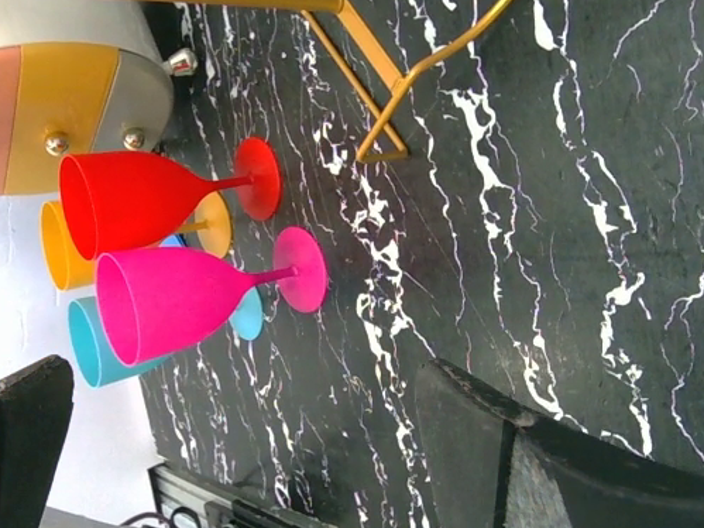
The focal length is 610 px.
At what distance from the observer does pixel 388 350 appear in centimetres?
46.1

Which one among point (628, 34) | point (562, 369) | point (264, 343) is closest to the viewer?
point (628, 34)

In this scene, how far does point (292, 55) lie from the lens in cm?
48.6

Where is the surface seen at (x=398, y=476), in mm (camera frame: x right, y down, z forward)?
(36, 167, 479)

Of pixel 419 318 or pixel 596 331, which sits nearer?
pixel 596 331

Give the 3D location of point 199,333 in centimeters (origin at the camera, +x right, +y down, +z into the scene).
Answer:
(-11.2, 5.1, 43.8)

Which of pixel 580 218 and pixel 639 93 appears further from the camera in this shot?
pixel 580 218

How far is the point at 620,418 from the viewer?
1.094 feet

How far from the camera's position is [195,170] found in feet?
2.110

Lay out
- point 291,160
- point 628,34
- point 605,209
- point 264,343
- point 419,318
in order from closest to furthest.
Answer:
1. point 628,34
2. point 605,209
3. point 419,318
4. point 291,160
5. point 264,343

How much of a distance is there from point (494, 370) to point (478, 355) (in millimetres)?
14

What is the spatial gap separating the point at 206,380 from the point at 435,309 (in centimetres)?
39.4

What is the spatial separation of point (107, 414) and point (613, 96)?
0.845 metres

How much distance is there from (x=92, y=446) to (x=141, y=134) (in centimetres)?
53.4

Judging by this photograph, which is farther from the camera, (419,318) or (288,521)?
(288,521)

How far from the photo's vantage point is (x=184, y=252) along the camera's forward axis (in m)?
0.443

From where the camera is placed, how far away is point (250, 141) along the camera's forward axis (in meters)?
0.548

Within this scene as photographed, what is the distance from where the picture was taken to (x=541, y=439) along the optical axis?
94 mm

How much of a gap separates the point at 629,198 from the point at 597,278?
44mm

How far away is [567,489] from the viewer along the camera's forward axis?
0.078m

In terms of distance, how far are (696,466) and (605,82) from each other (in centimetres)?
18.8

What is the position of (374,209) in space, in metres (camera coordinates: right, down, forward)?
(0.015, -0.038, 0.446)

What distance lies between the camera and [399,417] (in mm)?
465
